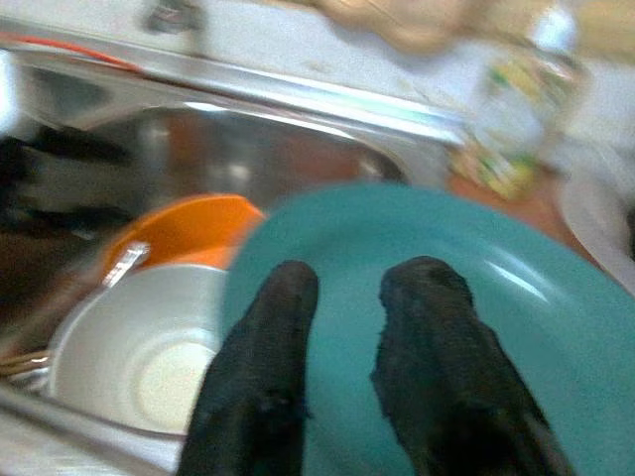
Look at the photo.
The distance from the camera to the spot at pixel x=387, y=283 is 9.8 centimeters.
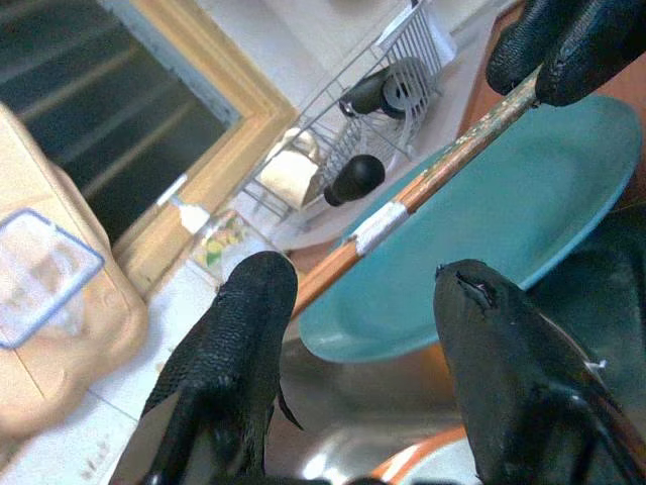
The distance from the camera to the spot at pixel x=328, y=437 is 44.3 centimeters.
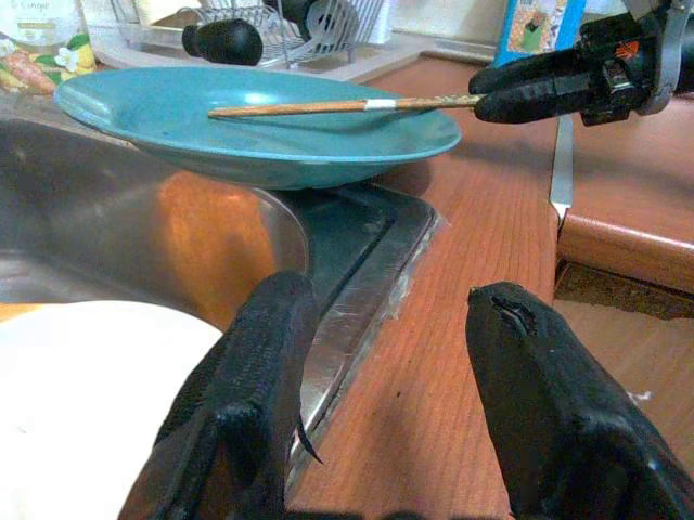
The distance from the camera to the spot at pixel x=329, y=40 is 55.2 centimeters.
